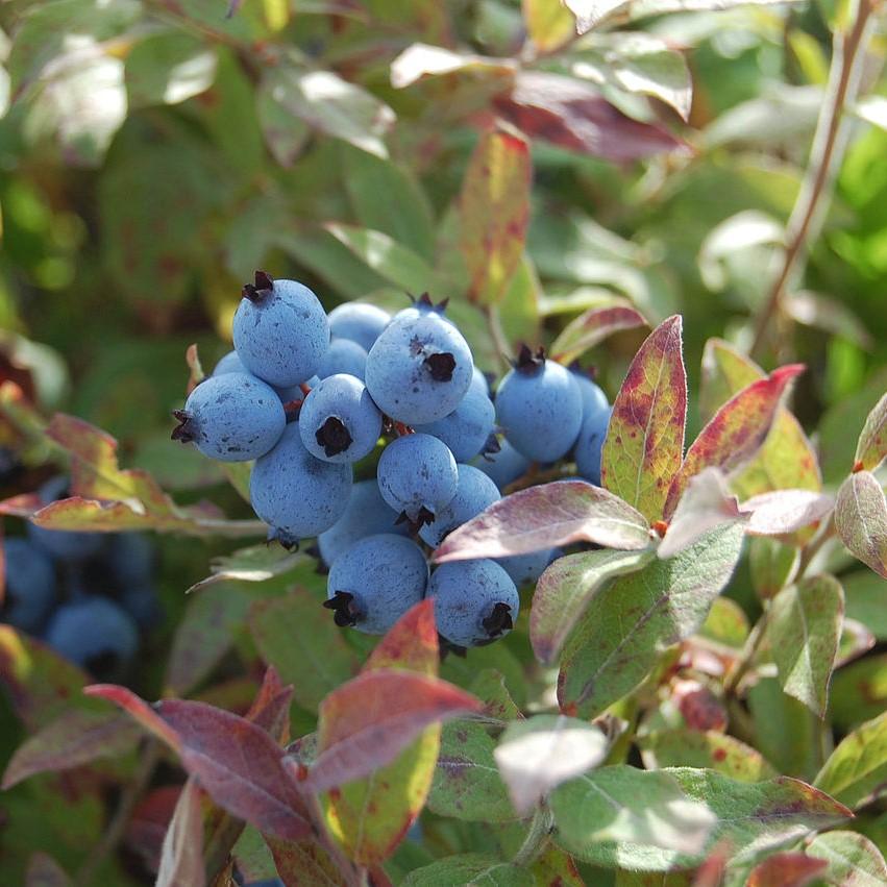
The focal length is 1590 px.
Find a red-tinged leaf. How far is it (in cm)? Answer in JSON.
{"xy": [547, 522], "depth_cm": 13.4}
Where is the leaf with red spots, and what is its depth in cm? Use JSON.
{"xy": [409, 771], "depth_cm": 12.6}
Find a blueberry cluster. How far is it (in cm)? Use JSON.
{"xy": [420, 434], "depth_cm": 14.0}
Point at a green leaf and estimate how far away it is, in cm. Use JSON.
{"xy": [730, 817], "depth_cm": 13.6}
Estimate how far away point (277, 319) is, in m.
0.14
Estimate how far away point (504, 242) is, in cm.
17.7
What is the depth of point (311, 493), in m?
0.14
